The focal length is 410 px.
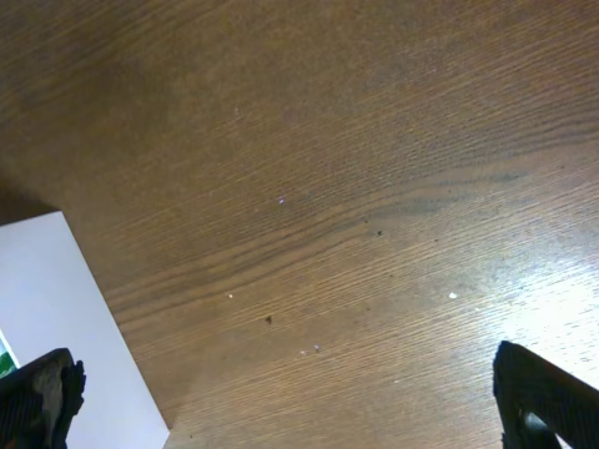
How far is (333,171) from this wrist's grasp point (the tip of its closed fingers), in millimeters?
187

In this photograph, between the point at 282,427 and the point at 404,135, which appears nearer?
the point at 404,135

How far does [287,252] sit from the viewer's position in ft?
0.909

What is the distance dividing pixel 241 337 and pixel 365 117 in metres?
0.174

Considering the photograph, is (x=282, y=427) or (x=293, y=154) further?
(x=282, y=427)

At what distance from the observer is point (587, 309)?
10.94 inches

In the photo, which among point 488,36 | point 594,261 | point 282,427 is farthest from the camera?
point 282,427

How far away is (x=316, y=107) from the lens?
25.8 cm

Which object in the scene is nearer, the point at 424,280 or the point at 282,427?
the point at 424,280

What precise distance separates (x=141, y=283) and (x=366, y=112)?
0.638 feet

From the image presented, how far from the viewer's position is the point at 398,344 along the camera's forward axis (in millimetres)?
288

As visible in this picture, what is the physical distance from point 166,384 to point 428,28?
0.304m

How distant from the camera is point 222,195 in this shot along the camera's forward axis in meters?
0.271

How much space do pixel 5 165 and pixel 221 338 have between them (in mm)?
198

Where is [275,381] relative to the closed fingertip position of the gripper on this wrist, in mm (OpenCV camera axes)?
(-11, 80, 202)

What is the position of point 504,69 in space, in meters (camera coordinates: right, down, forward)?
(0.123, -0.094, 0.251)

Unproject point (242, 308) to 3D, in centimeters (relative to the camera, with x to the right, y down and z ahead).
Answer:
(-4.1, 6.0, 28.6)

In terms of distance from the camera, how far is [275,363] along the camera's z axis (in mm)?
294

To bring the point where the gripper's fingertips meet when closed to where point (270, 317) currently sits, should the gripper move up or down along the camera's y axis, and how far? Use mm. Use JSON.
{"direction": "down", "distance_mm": 31}

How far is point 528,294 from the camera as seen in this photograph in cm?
27.7

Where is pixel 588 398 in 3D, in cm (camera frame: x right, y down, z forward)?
(4.8, 2.9, 7.1)

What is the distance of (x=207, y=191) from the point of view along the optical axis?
271 mm

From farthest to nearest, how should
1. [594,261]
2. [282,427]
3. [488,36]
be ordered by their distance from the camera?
[282,427] > [594,261] > [488,36]

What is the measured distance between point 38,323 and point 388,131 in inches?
9.41

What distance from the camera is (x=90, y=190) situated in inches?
10.76

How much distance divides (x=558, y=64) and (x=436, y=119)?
0.075 metres

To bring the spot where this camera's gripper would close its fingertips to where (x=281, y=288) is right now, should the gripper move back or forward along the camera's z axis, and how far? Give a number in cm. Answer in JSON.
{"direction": "forward", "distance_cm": 18.8}
